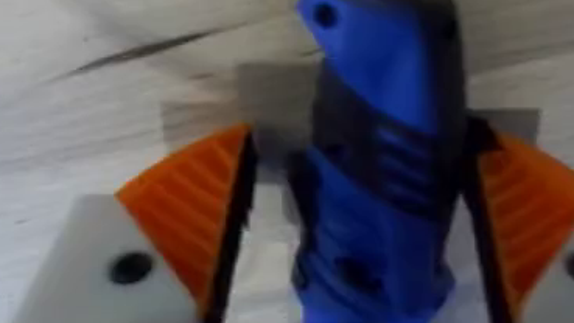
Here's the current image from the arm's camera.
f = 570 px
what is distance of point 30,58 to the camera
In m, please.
0.194 metres

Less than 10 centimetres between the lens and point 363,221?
no

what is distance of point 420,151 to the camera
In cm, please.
16.9 centimetres

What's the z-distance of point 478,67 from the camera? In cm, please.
18.0 centimetres

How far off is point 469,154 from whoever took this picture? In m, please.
0.183 metres

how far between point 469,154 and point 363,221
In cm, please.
4.4 centimetres

